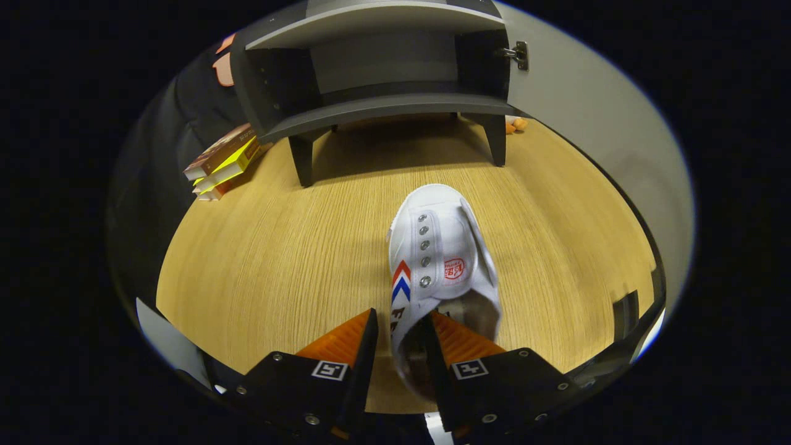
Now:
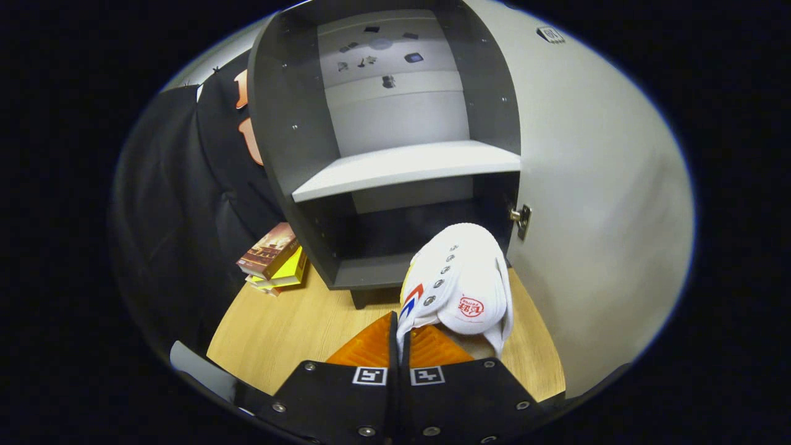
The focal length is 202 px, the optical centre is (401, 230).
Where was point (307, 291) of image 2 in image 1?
[251, 183]
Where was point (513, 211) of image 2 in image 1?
[506, 49]
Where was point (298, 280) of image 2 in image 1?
[241, 170]
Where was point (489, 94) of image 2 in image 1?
out of view
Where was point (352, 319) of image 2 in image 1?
[294, 201]
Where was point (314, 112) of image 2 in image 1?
out of view
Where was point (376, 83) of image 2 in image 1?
out of view
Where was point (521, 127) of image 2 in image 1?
out of view
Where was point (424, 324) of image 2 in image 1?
on the gripper
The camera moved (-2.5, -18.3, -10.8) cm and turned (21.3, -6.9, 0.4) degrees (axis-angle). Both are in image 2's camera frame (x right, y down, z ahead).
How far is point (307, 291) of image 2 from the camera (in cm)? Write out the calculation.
Same point in image 1: (251, 183)
Lens distortion: too large to triangulate
Estimated depth ~ 54.0 cm
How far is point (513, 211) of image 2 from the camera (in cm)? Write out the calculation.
Same point in image 1: (506, 49)
Lens distortion: too large to triangulate
Estimated depth ~ 29.7 cm
